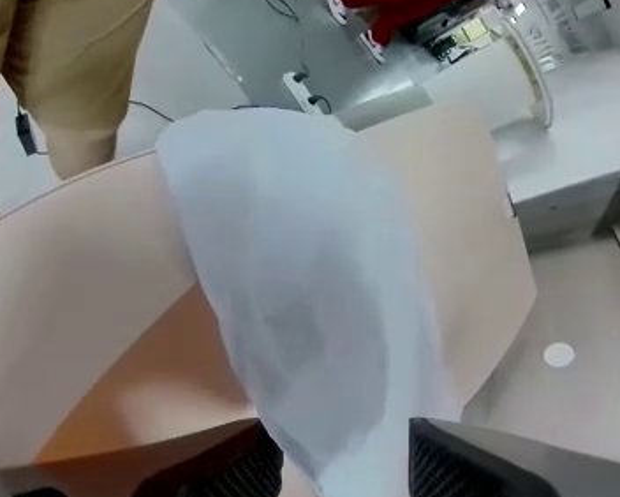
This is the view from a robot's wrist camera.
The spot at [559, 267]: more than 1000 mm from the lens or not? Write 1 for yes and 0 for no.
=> 0
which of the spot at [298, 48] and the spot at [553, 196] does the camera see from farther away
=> the spot at [298, 48]
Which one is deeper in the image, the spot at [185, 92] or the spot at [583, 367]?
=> the spot at [185, 92]
